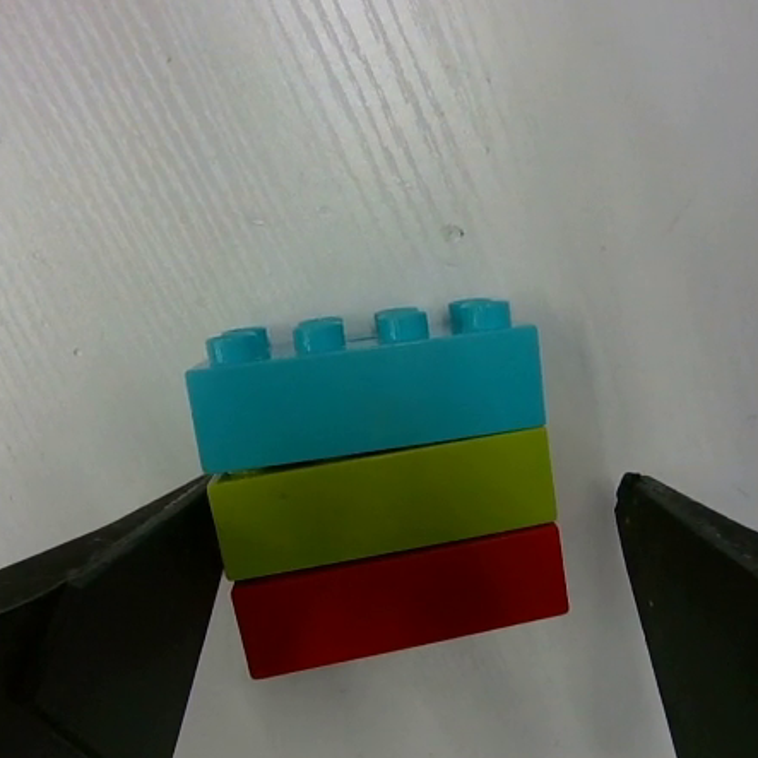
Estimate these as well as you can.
Input: What displacement of the lime brick near (384, 497), in camera-frame left/right, up/down and forward/back, would make it coincide with the red brick near (401, 599)? Give it in inches.
Output: right 0.1 inches, then down 0.8 inches, then forward 0.1 inches
Input: To put the red brick near (401, 599) at the teal brick near (367, 396), which way in the frame must it move? Answer with up or down.
Output: up
